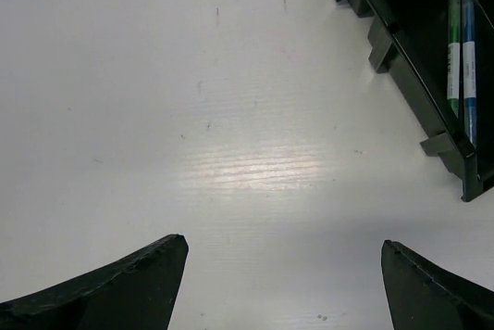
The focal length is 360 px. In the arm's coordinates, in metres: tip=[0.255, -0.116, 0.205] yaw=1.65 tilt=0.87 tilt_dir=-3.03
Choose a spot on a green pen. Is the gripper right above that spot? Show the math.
Green pen: at (455, 51)
Going straight down, the gripper lands at: (299, 219)
Error right in the picture ≈ 0.136 m
Error up in the picture ≈ 0.150 m
Picture right, in the arm's axes = (cos(yaw), sin(yaw)) = (cos(1.65), sin(1.65)) = (-0.079, 0.997)
Picture up, in the arm's axes = (-sin(yaw), cos(yaw)) = (-0.997, -0.079)
Move = error right × picture right + error up × picture up = 0.136 × (-0.079, 0.997) + 0.150 × (-0.997, -0.079) = (-0.160, 0.124) m
Target = tip + move = (0.255, -0.116) + (-0.160, 0.124) = (0.095, 0.008) m
Distance to move = √((-0.160)² + 0.124²) = 0.202 m
Lined up (within 0.02 m)? 0.202 ≥ 0.02, so no
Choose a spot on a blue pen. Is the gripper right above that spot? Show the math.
Blue pen: at (469, 65)
Going straight down, the gripper lands at: (299, 219)
Error right in the picture ≈ 0.149 m
Error up in the picture ≈ 0.138 m
Picture right, in the arm's axes = (cos(yaw), sin(yaw)) = (cos(1.65), sin(1.65)) = (-0.079, 0.997)
Picture up, in the arm's axes = (-sin(yaw), cos(yaw)) = (-0.997, -0.079)
Move = error right × picture right + error up × picture up = 0.149 × (-0.079, 0.997) + 0.138 × (-0.997, -0.079) = (-0.149, 0.138) m
Target = tip + move = (0.255, -0.116) + (-0.149, 0.138) = (0.106, 0.022) m
Distance to move = √((-0.149)² + 0.138²) = 0.203 m
Lined up (within 0.02 m)? 0.203 ≥ 0.02, so no
